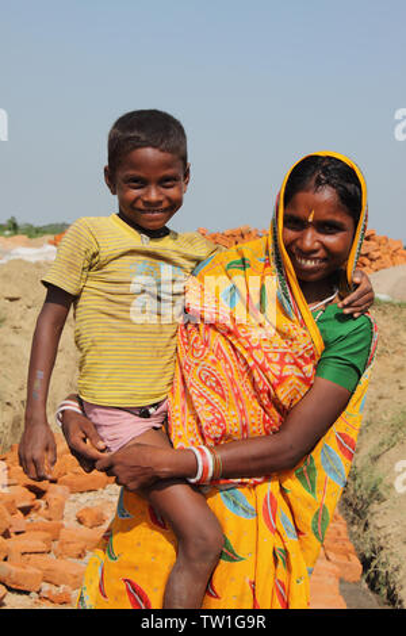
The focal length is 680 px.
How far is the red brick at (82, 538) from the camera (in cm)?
493.0
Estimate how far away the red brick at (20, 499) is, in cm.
543.8
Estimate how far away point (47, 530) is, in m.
5.04
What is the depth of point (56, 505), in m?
5.46
